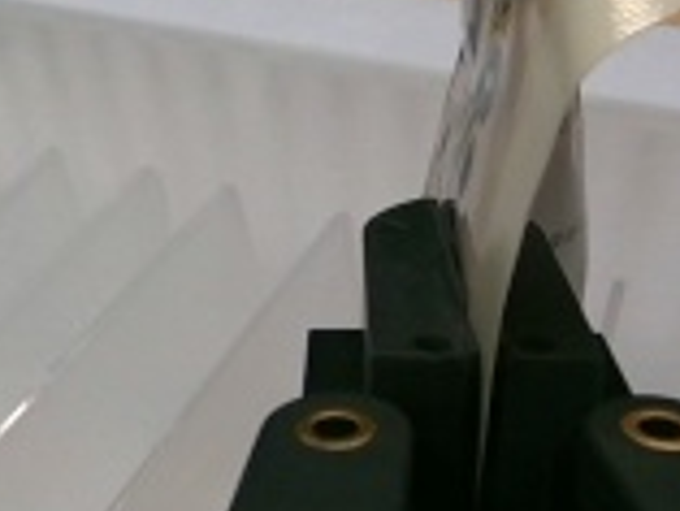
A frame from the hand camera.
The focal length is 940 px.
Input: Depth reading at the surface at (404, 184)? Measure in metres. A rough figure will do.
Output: 0.19
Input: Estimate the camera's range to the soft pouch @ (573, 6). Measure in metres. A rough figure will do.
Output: 0.07
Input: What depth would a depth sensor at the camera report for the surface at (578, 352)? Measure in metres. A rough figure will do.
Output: 0.08
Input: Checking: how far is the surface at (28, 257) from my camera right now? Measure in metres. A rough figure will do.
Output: 0.21
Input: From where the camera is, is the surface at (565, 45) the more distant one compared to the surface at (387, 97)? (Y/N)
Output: N
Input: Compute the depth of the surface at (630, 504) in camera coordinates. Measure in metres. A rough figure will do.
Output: 0.06
